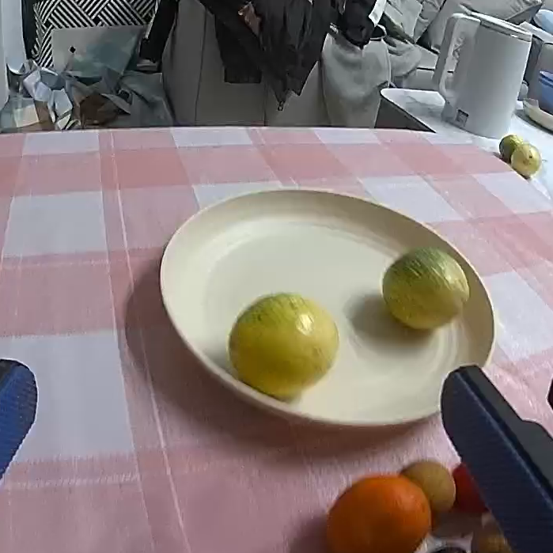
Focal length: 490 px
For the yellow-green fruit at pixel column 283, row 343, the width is 0.046m.
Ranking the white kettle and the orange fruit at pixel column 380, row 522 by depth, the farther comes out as the white kettle.
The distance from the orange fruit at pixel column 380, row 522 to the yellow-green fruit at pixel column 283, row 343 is 0.086m.
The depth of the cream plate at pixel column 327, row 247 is 0.332m.
